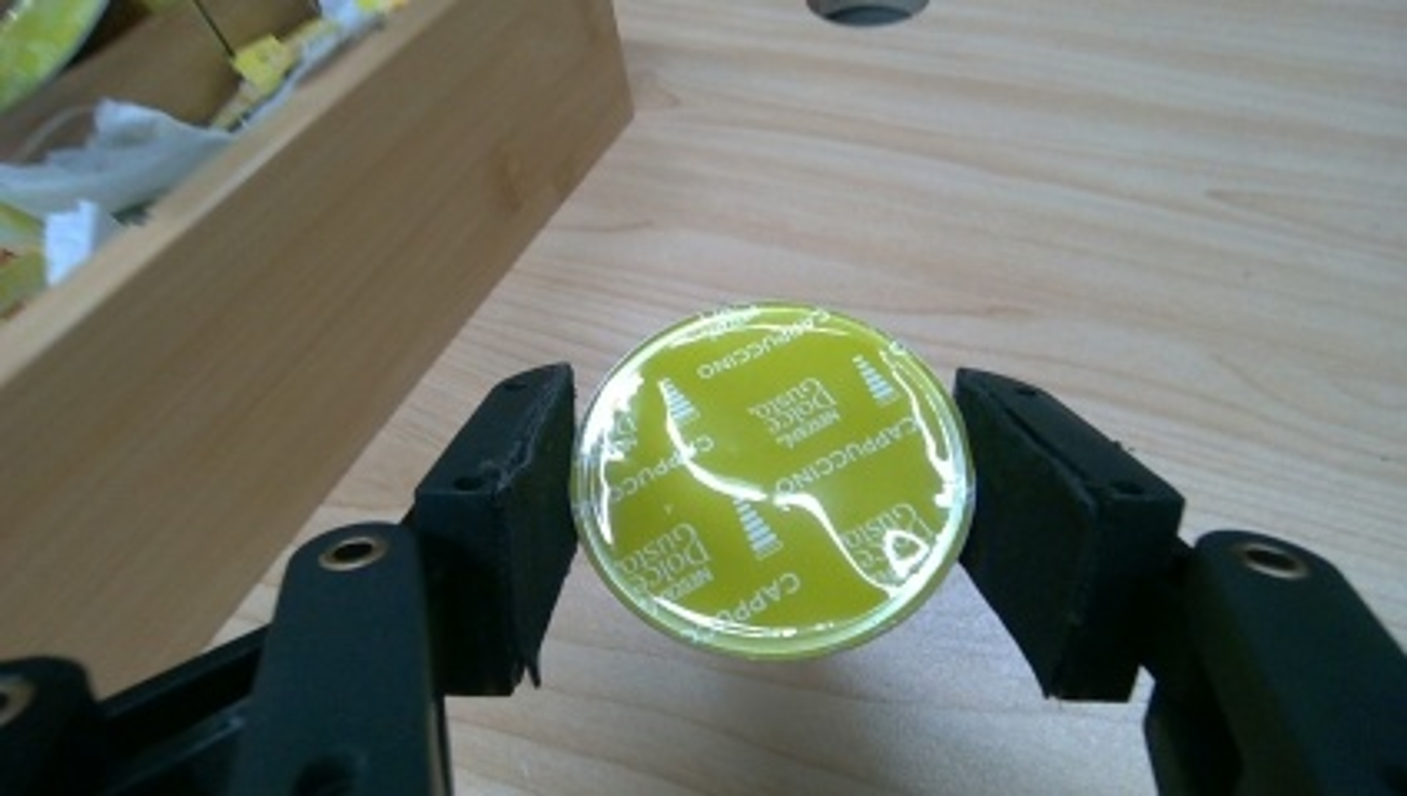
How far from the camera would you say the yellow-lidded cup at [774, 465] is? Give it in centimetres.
8
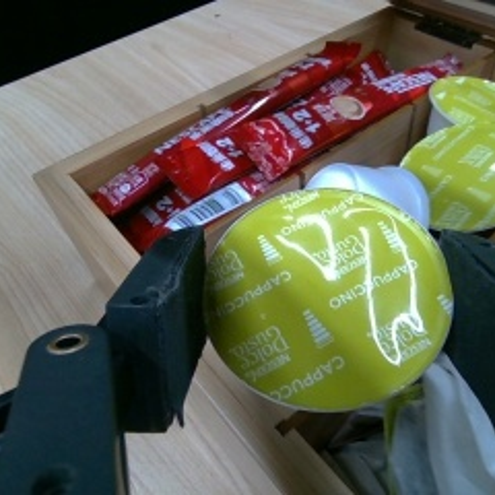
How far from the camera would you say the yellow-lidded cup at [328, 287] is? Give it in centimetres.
8
